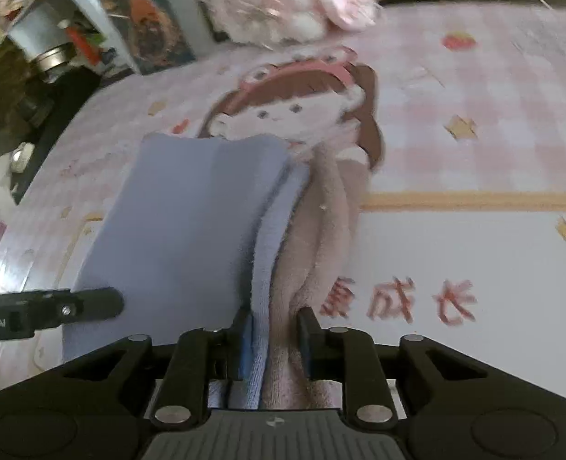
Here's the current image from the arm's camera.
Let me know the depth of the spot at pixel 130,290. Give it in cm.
Depth: 19.9 centimetres.

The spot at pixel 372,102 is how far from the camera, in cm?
It's 28.6 centimetres away.

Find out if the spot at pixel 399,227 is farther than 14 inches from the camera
no

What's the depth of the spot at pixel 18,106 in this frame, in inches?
It's about 22.4 inches away.

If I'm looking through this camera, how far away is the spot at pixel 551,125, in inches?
I'd estimate 7.9 inches.

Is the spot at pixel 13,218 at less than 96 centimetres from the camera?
yes

